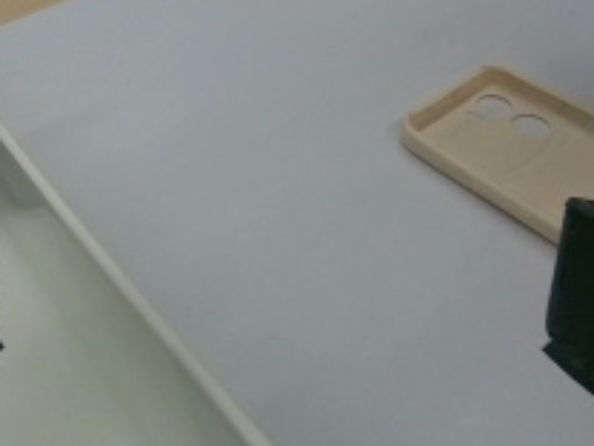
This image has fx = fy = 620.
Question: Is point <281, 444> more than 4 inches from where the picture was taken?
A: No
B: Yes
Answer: B

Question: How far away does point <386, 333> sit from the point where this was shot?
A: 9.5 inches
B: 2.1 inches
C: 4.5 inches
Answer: A

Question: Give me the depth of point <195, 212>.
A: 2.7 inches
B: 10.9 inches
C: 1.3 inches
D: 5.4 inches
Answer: B

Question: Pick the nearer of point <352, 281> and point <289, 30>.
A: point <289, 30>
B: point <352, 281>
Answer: B

